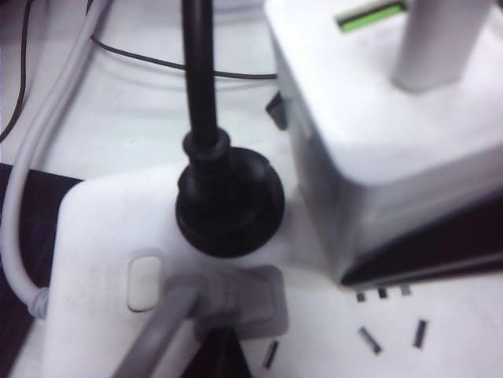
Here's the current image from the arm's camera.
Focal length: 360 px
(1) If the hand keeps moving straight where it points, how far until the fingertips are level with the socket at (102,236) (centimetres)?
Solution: approx. 4 cm
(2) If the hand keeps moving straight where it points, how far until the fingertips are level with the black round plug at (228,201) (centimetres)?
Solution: approx. 2 cm
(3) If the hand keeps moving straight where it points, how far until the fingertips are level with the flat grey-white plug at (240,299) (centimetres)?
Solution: approx. 1 cm
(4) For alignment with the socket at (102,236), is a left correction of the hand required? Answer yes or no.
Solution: yes
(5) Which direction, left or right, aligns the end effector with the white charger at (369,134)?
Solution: right
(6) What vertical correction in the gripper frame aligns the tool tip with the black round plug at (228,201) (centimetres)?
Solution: 3 cm up
